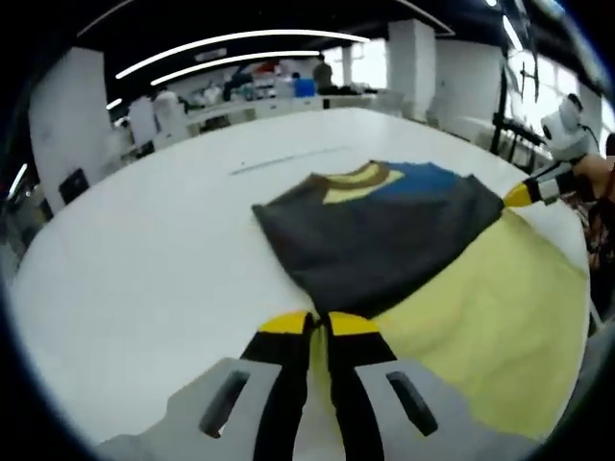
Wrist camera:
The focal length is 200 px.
A straight line from the surface at column 260, row 105 to the surface at column 442, row 225 would be 2.22 m long.
The estimated depth of the surface at column 254, row 293 from the camera is 0.15 m.
The distance from the camera to the surface at column 199, row 131 is 3.67 m.
